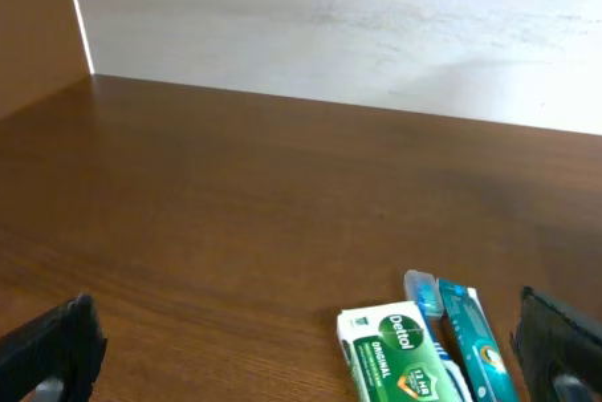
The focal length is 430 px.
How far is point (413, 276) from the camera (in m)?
0.321
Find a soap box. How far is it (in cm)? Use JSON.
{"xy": [398, 373], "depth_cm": 23.7}
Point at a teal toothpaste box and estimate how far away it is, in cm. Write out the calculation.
Pixel: (487, 364)
Edge pixels: (459, 346), (491, 335)
Size in the image = sqrt((491 - 459)**2 + (346 - 335)**2) = 34 px
True size ~ 2.2 cm
Depth = focal length * true size / size in the image = 430 * 2.2 / 34 = 27.8 cm
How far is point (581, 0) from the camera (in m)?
0.506
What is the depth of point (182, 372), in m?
0.270
